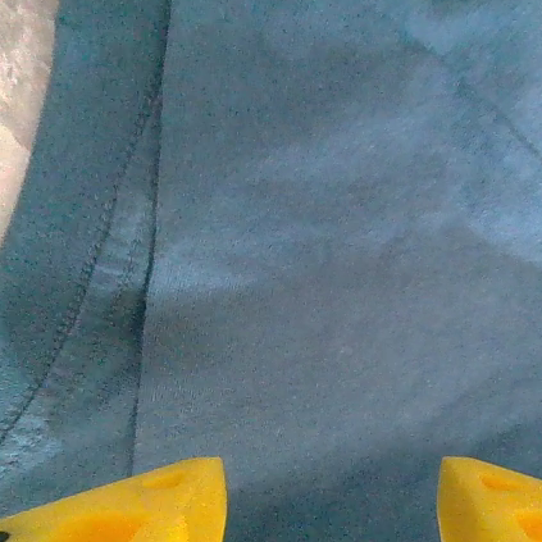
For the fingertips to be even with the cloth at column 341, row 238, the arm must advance 4.8 centimetres.
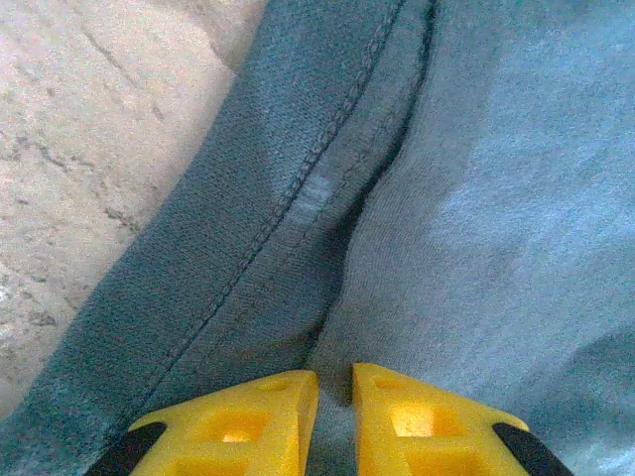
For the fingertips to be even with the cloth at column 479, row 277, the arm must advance 1.4 centimetres.
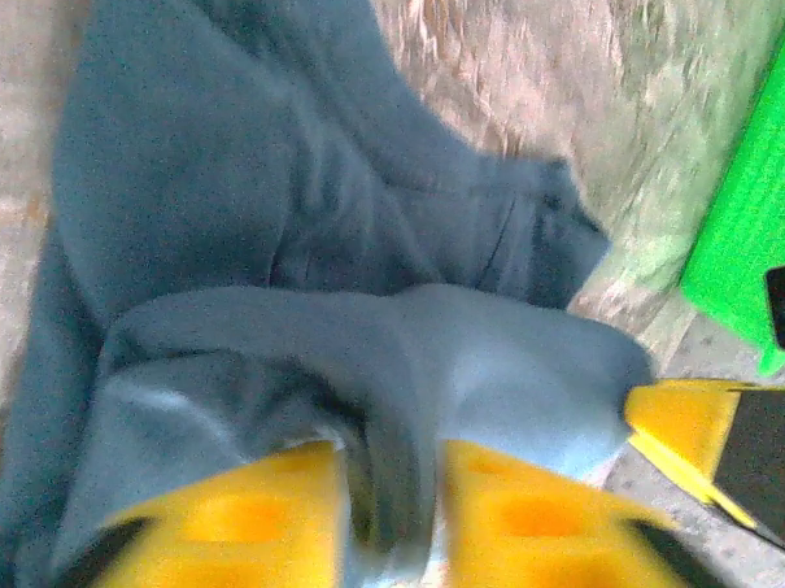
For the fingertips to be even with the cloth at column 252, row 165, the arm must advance 6.9 centimetres.
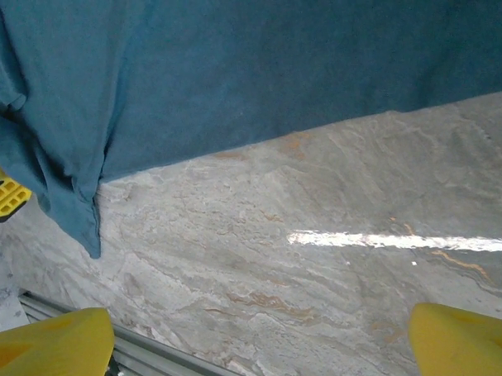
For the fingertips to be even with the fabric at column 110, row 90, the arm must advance 18.1 centimetres.
